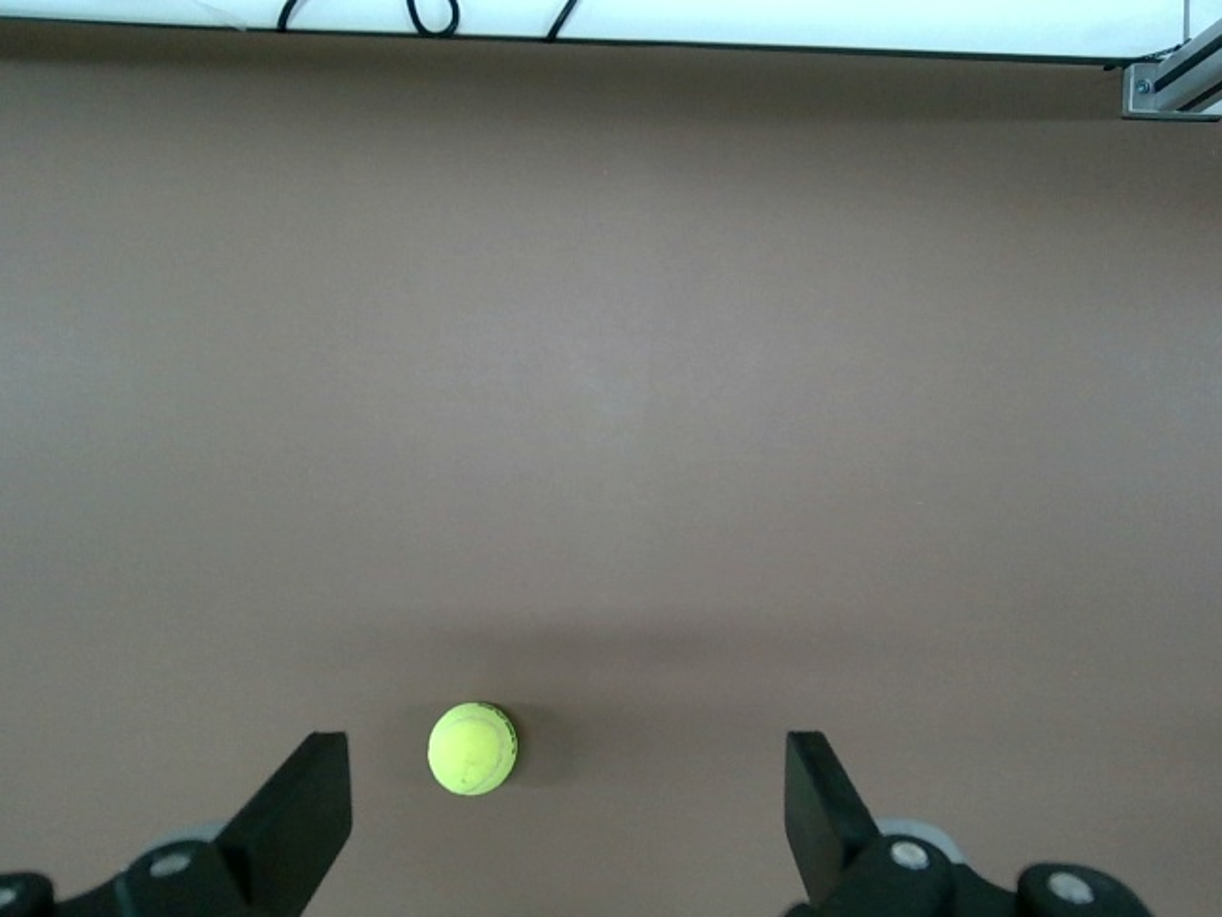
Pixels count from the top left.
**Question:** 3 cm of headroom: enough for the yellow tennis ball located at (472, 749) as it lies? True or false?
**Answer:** false

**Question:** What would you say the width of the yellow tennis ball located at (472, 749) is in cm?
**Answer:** 6.5 cm

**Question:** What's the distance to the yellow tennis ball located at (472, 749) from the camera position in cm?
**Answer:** 54.6 cm

